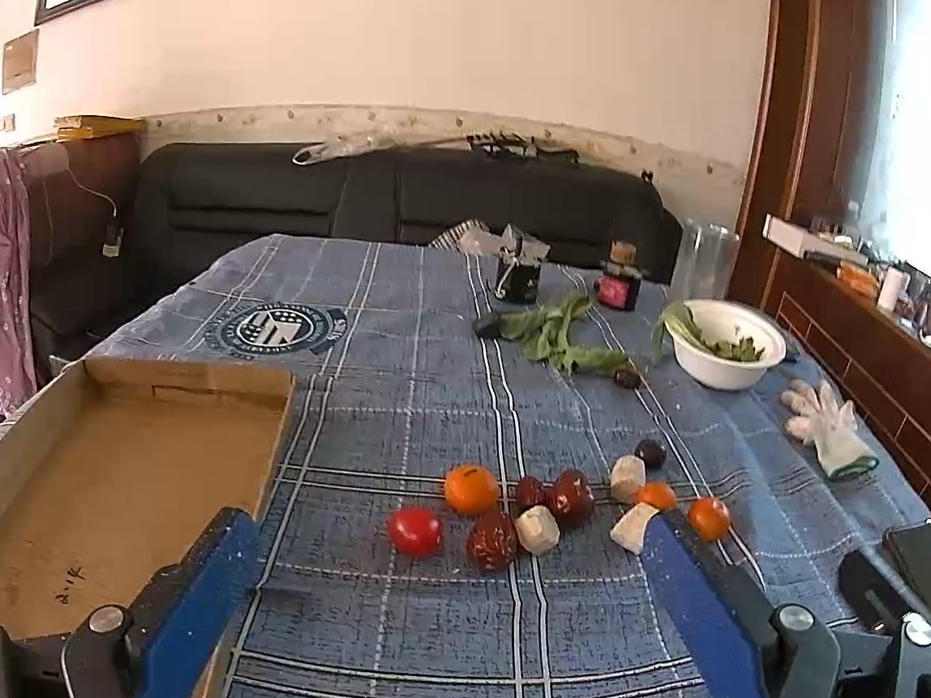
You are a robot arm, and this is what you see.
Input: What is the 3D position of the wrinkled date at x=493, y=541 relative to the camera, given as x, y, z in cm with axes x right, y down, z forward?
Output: (2.4, 9.6, 27.0)
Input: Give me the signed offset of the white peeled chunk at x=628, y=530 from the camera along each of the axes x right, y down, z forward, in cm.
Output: (11.1, 10.0, 29.0)
